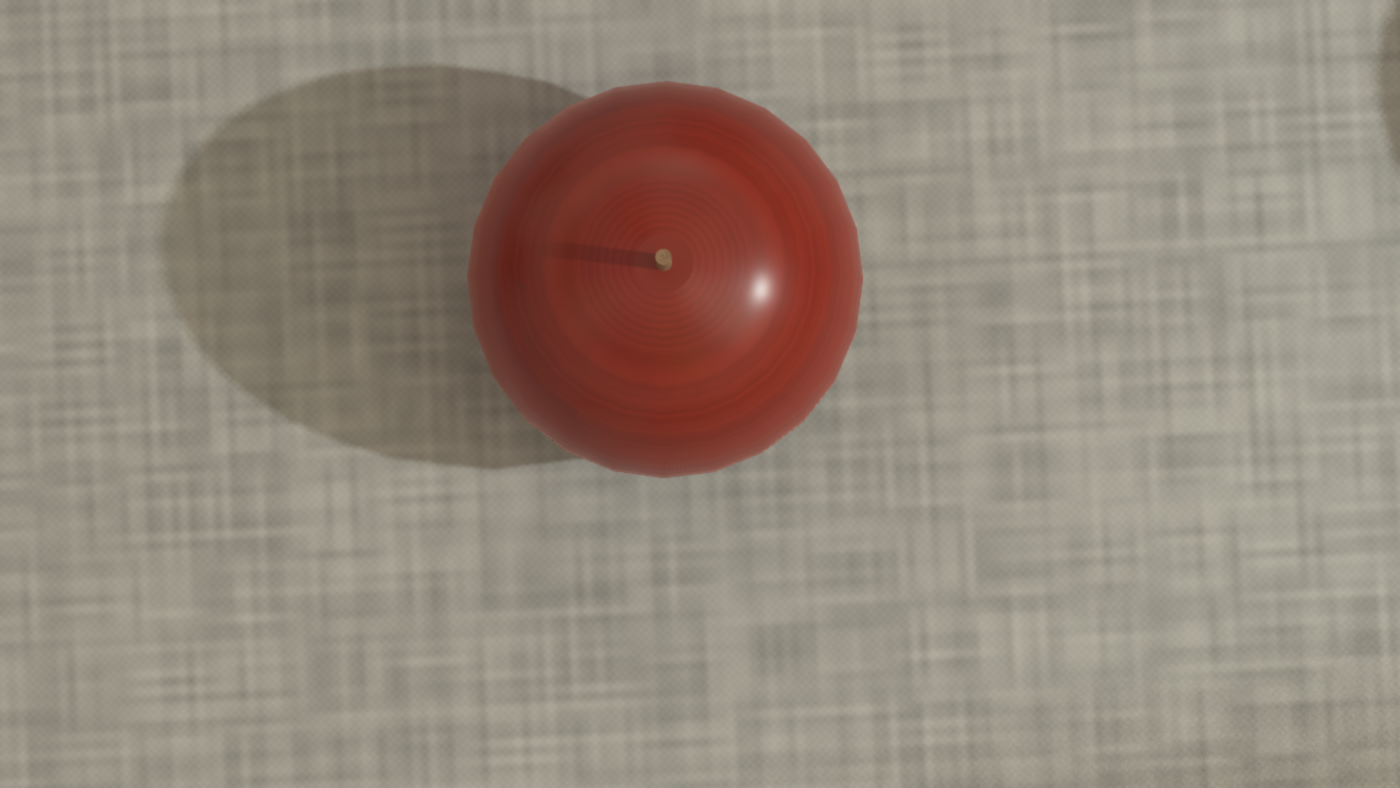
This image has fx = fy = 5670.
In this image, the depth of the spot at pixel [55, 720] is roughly 95 centimeters.
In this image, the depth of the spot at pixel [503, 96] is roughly 95 centimeters.
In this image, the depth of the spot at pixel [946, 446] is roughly 95 centimeters.
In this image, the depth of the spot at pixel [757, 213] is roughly 90 centimeters.
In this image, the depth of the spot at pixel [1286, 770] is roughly 94 centimeters.
